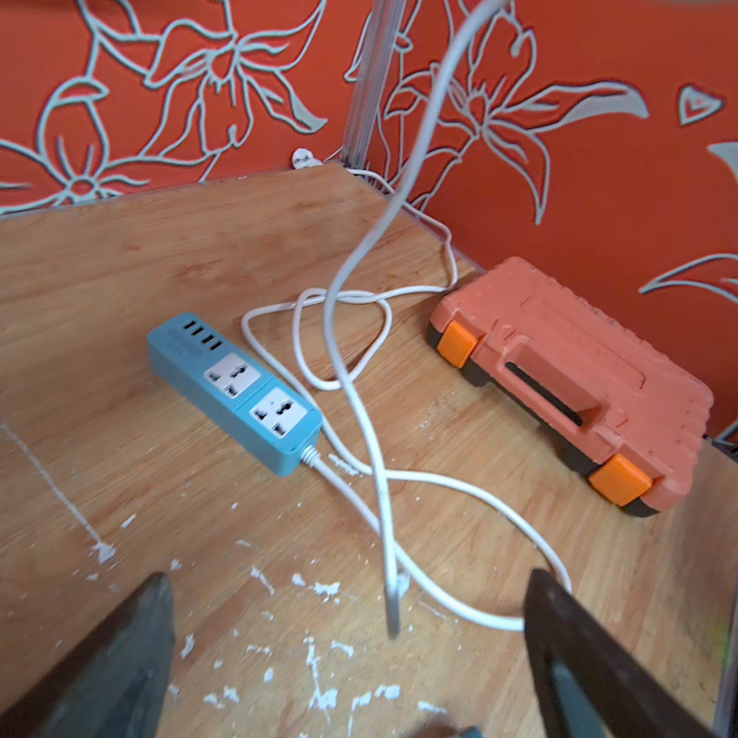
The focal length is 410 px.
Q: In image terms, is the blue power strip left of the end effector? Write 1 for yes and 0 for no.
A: 1
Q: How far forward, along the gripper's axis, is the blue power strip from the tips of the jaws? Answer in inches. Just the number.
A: 8.6
